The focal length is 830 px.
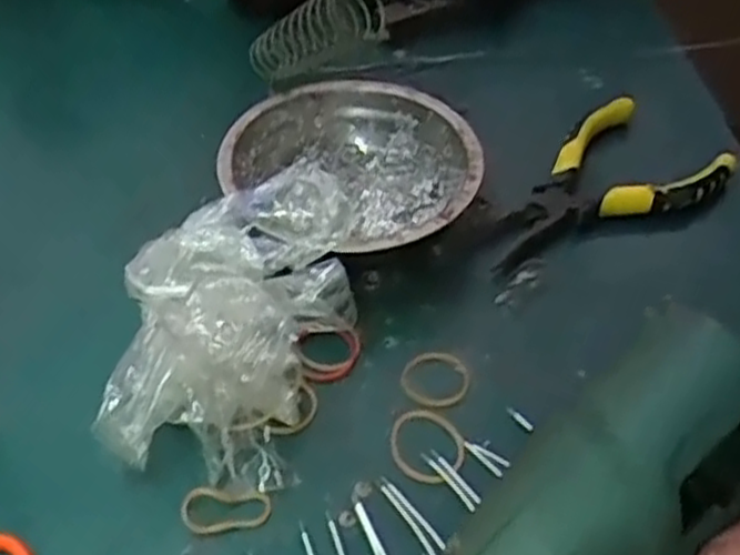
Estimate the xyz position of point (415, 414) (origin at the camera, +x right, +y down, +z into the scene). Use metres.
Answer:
(0.019, 0.058, 0.354)

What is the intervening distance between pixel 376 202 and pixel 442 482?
14.3cm

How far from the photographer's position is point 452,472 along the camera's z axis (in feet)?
1.081

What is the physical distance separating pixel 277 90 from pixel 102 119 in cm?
28.9

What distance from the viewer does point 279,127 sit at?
431mm

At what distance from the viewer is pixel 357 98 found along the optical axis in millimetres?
431

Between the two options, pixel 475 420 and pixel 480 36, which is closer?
pixel 475 420

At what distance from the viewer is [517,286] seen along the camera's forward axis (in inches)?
15.77

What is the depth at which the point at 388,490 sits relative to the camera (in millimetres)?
324

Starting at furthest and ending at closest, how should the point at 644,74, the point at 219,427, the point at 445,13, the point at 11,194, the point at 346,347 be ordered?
the point at 11,194
the point at 445,13
the point at 644,74
the point at 346,347
the point at 219,427

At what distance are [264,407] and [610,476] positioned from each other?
18.7 centimetres

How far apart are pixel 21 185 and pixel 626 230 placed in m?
0.551

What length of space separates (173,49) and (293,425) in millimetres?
362

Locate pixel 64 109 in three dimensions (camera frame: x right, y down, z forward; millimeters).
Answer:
(-258, -142, 688)

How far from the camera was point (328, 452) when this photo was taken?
1.117ft

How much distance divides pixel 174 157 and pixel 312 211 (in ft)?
1.154

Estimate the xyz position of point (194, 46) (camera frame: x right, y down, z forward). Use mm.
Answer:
(-126, -166, 587)

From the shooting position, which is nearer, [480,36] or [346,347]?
[346,347]

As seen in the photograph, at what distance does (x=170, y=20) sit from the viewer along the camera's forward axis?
58.3 cm

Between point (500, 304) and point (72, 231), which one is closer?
point (500, 304)

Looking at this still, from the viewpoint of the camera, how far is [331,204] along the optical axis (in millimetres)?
358

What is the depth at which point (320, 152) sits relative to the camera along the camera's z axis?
1.446 feet

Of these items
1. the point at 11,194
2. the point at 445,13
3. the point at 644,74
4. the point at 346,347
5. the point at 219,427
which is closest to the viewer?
the point at 219,427
